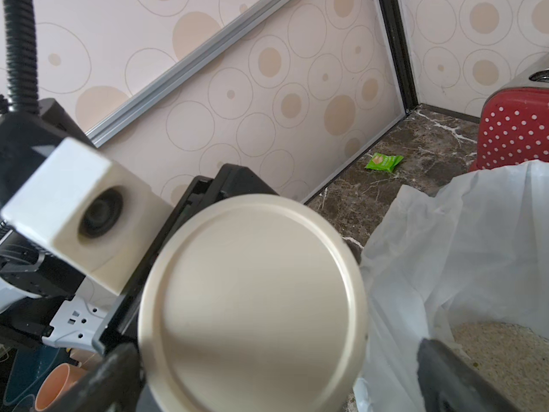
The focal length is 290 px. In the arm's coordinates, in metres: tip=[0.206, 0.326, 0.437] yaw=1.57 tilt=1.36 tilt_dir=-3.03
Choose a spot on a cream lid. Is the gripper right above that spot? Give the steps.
Cream lid: at (251, 316)
Spot straight below the gripper: (280, 357)
Error right in the picture ≈ -0.007 m
Error up in the picture ≈ 0.011 m
Picture right, in the arm's axes = (cos(yaw), sin(yaw)) = (cos(1.57), sin(1.57)) = (0.001, 1.000)
Picture up, in the arm's axes = (-sin(yaw), cos(yaw)) = (-1.000, 0.001)
Move = error right × picture right + error up × picture up = -0.007 × (0.001, 1.000) + 0.011 × (-1.000, 0.001) = (-0.011, -0.007) m
Target = tip + move = (0.206, 0.326) + (-0.011, -0.007) = (0.195, 0.319) m
Length of the move = √((-0.011)² + (-0.007)²) = 0.013 m
Lined up (within 0.02 m)? 0.013 < 0.02, so yes
